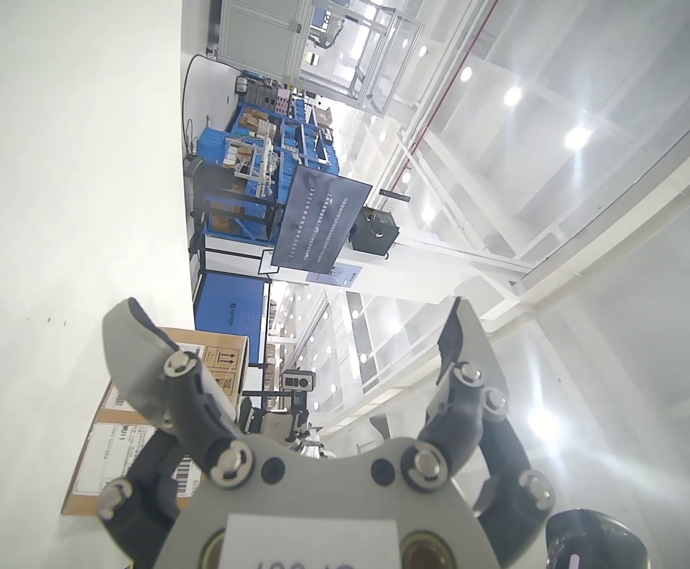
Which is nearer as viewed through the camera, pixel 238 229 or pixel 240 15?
pixel 240 15

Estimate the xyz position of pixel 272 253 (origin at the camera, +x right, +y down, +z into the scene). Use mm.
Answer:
(-768, -475, 3450)

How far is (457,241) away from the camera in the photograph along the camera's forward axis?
461.8 centimetres

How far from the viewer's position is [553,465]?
3.642 meters

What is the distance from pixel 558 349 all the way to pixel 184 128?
5.978 metres

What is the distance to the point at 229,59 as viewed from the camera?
2.561 metres

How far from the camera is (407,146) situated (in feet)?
17.970

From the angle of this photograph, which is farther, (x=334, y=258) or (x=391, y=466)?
(x=334, y=258)

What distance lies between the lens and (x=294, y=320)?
6085 millimetres

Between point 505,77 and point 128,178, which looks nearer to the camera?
point 128,178

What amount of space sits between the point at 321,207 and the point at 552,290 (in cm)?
417.2

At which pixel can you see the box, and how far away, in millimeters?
(104, 459), 252 millimeters

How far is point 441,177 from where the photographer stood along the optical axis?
5066mm

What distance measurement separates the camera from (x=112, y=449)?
26.0 centimetres

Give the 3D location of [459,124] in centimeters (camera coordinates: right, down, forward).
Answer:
(250.2, -318.8, 484.8)

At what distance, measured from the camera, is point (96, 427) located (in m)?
0.266

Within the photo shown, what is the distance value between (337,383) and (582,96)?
656.5cm

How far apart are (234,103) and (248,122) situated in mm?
668
